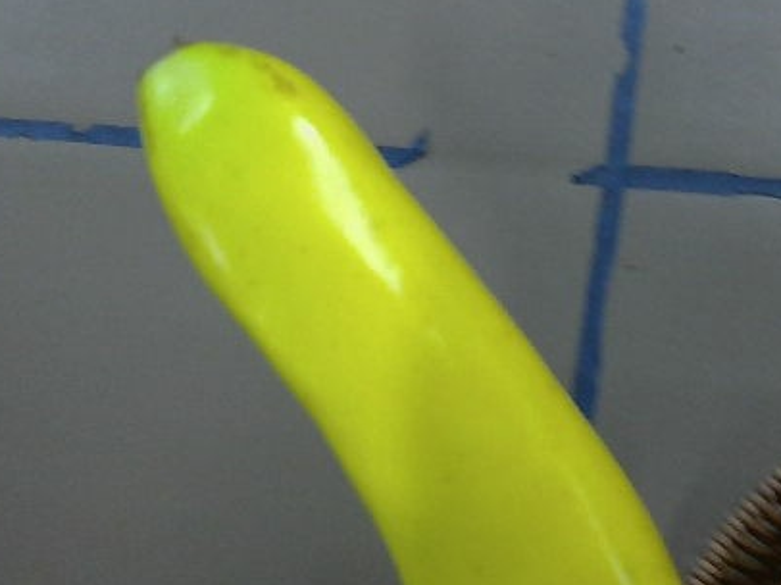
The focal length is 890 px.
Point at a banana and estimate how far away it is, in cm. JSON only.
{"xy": [537, 572], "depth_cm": 12.3}
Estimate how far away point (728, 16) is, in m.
0.375
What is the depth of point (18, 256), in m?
0.429
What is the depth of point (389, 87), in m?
0.404
